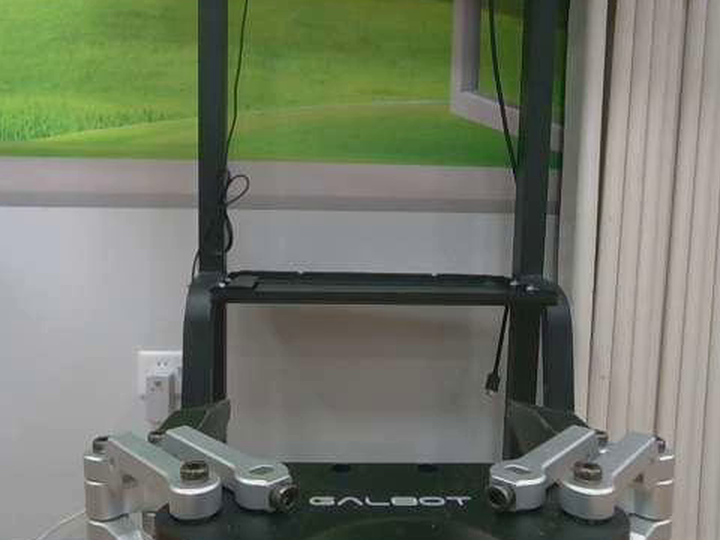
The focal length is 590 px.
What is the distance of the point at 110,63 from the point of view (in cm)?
98.7

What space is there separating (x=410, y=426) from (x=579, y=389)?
0.319m

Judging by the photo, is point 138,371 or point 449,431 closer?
point 138,371

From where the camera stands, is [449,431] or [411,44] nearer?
[411,44]

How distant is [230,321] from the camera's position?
3.482 ft

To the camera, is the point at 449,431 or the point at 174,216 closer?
the point at 174,216

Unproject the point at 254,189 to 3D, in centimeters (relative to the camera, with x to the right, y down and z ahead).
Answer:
(-18.9, -14.3, 104.5)

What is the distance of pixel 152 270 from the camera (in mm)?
1033

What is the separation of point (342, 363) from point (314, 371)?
0.055m

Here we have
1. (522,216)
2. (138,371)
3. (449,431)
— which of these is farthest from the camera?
(449,431)

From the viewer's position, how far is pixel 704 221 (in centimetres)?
100.0

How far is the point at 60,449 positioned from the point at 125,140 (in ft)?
1.880

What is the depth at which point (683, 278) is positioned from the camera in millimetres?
1005

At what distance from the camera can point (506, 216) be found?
1.108 metres

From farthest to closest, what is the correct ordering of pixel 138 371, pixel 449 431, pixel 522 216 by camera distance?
pixel 449 431 > pixel 138 371 > pixel 522 216

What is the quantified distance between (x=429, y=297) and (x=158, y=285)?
51.6 centimetres

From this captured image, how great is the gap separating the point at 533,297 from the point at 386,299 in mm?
204

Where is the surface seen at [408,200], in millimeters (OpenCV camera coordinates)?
(89, -127, 1081)

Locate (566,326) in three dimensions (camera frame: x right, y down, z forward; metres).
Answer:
(0.300, 0.082, 0.862)

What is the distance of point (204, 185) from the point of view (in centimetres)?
91.2

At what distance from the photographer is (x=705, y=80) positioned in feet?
3.203

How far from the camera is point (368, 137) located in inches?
41.69

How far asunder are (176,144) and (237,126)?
0.112m
